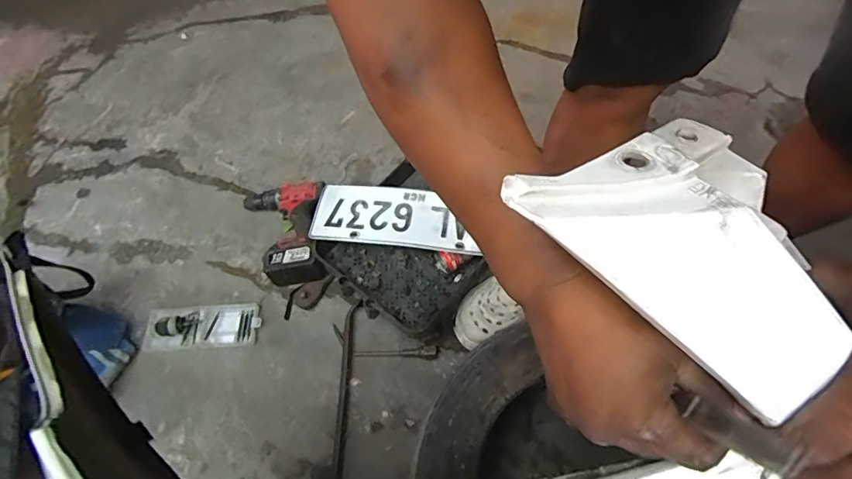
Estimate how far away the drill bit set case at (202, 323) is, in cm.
92.5
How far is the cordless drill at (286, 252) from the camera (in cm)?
100.3
